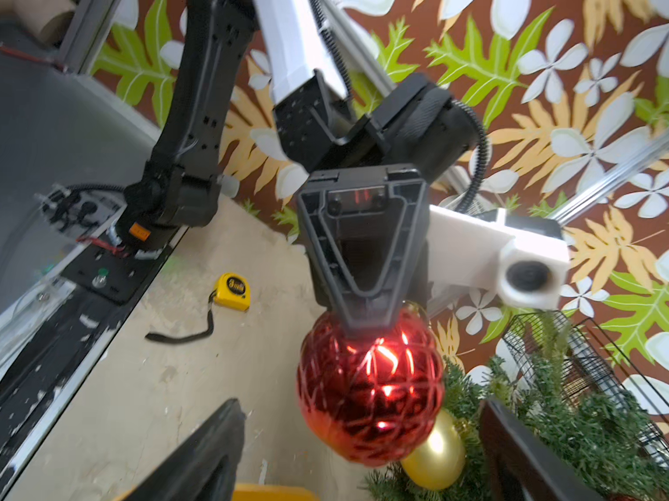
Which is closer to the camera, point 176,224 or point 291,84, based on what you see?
point 291,84

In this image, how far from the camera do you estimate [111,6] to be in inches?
20.82

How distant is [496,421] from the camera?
0.081m

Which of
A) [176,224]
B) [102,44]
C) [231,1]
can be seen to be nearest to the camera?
[231,1]

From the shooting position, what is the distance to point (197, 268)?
517mm

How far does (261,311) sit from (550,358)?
45.2cm

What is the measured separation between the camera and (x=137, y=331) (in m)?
0.395

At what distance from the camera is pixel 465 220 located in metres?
0.157

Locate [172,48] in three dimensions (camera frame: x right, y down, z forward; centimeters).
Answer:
(-29.6, -34.9, 57.3)

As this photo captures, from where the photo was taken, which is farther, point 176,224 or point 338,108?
point 176,224

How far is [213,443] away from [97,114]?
2.198ft

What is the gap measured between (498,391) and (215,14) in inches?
19.26

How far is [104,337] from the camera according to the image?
368mm

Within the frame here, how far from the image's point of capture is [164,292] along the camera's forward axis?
45.1 centimetres

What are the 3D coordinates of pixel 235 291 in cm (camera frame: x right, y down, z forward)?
(-16.1, 6.4, 50.8)

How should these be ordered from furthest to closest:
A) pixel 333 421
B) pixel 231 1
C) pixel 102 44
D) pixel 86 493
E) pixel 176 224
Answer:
pixel 102 44 → pixel 176 224 → pixel 231 1 → pixel 86 493 → pixel 333 421

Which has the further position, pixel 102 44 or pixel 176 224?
pixel 102 44

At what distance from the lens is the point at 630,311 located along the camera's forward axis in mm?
571

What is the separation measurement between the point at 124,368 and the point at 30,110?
0.387 meters

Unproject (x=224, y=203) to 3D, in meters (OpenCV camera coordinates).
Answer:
(-0.238, -0.096, 0.673)

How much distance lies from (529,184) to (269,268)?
0.695m

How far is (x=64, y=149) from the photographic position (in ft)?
1.542

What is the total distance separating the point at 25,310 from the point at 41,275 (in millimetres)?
44
